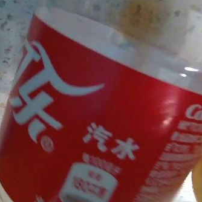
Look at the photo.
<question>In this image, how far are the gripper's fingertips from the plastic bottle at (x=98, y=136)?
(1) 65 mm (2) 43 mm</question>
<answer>(2)</answer>
